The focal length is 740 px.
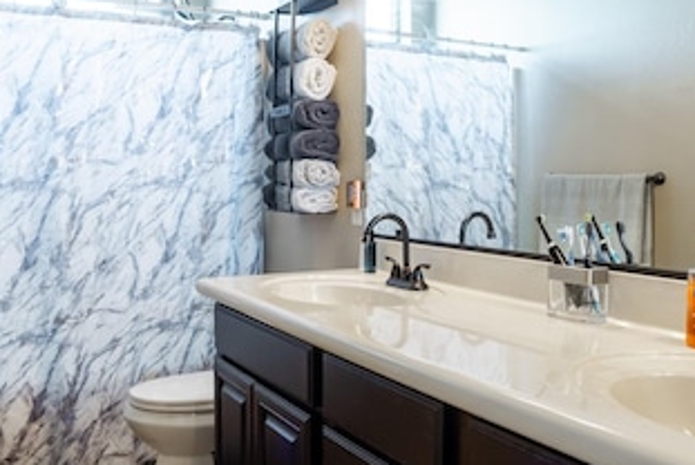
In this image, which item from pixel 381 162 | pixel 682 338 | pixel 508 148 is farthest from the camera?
pixel 381 162

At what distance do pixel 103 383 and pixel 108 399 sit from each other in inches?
2.6

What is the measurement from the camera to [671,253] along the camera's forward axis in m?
1.51

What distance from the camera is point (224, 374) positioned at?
6.93 ft

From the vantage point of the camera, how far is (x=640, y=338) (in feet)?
4.68

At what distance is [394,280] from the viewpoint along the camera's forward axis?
6.93 feet

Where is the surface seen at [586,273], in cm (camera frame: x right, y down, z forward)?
(51, 9, 158)

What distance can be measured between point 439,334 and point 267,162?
68.0 inches

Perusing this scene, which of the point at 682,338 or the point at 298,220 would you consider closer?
the point at 682,338

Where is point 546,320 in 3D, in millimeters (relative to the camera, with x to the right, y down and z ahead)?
(431, 191, 1615)

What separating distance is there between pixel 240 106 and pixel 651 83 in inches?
72.5

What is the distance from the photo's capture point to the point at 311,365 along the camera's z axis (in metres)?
1.60

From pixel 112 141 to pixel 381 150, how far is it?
1082mm

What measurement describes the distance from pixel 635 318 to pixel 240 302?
958mm

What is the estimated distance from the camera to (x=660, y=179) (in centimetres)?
154

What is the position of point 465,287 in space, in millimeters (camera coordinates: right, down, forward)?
(328, 152, 2064)

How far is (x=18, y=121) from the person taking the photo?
105 inches

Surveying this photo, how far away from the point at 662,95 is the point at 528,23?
0.46 metres

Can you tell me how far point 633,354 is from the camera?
50.3 inches

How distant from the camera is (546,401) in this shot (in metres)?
1.00

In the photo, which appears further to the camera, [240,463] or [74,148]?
[74,148]

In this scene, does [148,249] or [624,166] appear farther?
[148,249]

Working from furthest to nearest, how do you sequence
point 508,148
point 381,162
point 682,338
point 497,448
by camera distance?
point 381,162 → point 508,148 → point 682,338 → point 497,448
